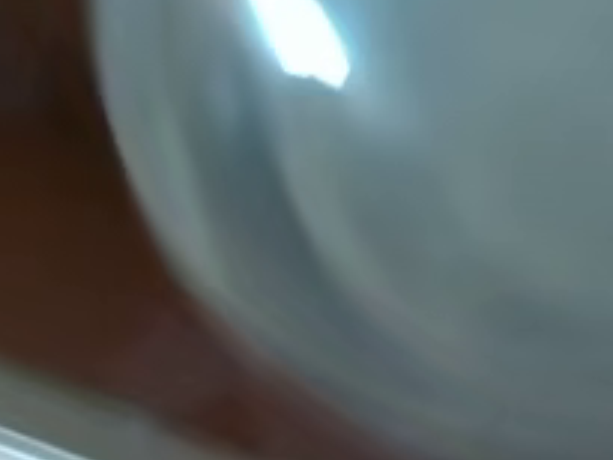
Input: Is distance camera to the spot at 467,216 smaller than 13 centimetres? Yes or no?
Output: no
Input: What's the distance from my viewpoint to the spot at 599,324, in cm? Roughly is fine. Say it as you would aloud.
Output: twenty-two centimetres
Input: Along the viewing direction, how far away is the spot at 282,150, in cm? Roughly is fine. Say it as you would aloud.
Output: twenty-one centimetres
